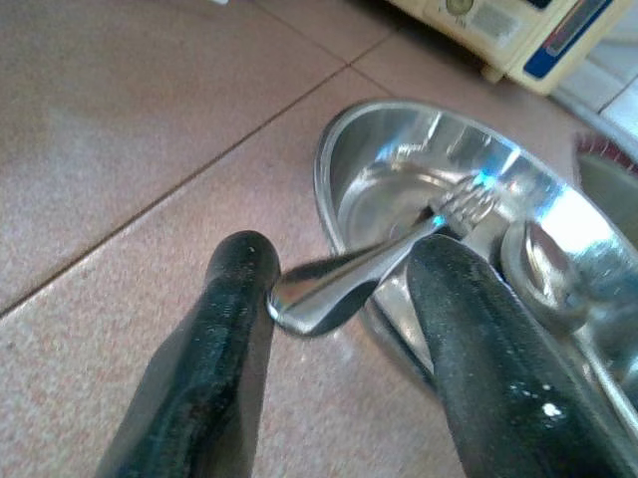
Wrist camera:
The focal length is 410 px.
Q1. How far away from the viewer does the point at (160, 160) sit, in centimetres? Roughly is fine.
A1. 15 centimetres.

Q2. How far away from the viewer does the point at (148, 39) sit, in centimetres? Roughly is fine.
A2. 20 centimetres.

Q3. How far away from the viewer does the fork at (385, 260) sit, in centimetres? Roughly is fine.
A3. 11 centimetres.

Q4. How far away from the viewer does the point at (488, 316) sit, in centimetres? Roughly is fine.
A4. 7 centimetres.

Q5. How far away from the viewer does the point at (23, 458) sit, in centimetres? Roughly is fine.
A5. 9 centimetres.

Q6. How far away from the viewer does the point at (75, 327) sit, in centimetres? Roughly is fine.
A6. 11 centimetres.

